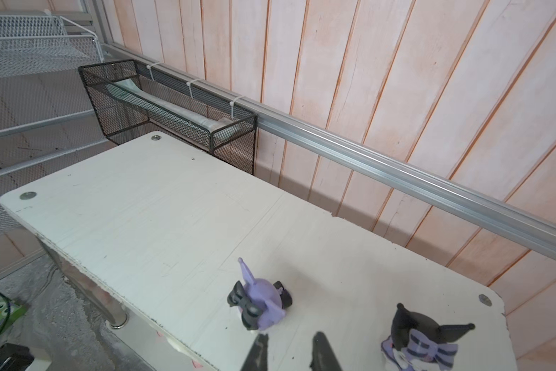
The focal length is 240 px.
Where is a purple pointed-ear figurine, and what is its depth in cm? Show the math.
Position in the image: (262, 300)
Edge pixels: (233, 287), (283, 317)
Span in the image = sqrt((283 - 233)^2 + (317 - 287)^2) = 58 px
Real span: about 4.1 cm
Distance from the camera = focal length * real span / span in the image = 240 * 4.1 / 58 = 17.0 cm
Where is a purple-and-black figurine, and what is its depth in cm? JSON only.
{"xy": [418, 343], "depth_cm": 15.5}
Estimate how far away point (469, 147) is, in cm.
33.6
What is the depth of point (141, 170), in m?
0.314
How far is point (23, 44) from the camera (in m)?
0.419
